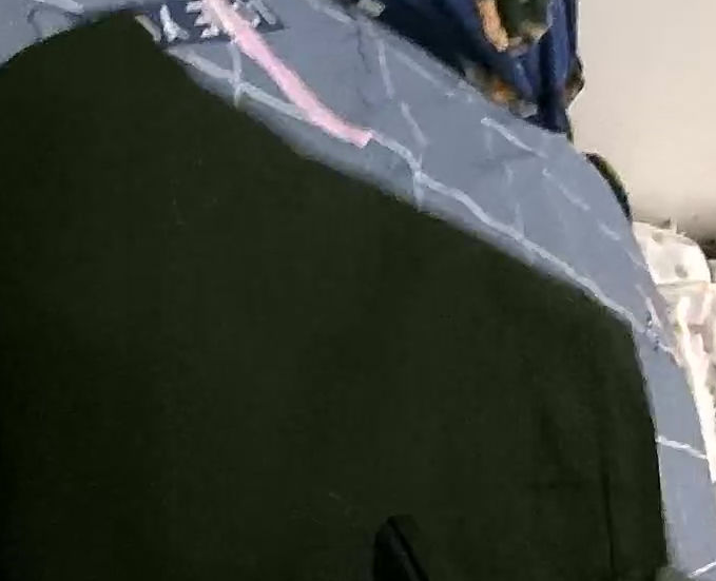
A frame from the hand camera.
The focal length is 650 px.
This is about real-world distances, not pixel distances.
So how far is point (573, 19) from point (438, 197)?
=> 17.4 inches
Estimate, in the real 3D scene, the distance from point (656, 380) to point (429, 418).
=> 19.3 inches
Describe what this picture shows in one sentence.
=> A large, very dark piece of what looks like cloth fills most of the view, with a patterned blue-grey fabric and a pink strip along its upper edge and other colourful material in the background.
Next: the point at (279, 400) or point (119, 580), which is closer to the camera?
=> point (119, 580)
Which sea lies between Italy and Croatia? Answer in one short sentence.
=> The Adriatic Sea lies between Italy and Croatia.
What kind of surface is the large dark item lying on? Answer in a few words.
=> Blue-grey fabric with pale lines
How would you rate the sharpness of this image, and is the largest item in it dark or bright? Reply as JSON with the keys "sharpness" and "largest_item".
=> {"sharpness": "somewhat blurry", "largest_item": "dark"}
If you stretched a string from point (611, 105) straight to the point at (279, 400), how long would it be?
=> 34.4 inches
